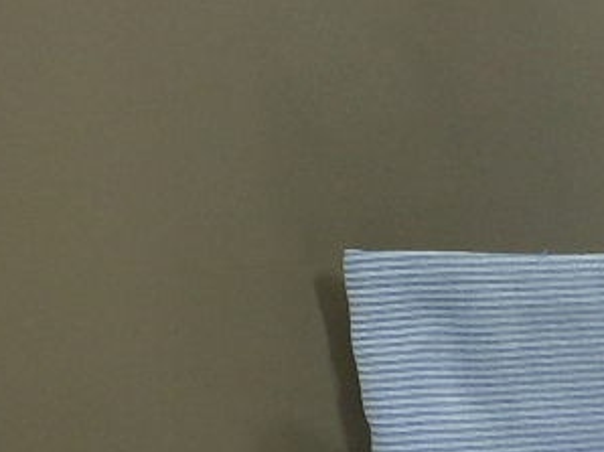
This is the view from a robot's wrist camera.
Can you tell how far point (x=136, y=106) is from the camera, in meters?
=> The depth is 0.283 meters.
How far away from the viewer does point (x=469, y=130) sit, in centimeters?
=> It's 31.8 centimeters away.
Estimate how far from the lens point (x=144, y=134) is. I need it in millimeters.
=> 282 millimeters.
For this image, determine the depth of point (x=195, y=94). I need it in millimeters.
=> About 290 millimeters.
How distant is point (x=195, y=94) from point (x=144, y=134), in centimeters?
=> Around 2.1 centimeters, point to point.
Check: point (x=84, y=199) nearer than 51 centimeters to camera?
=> yes
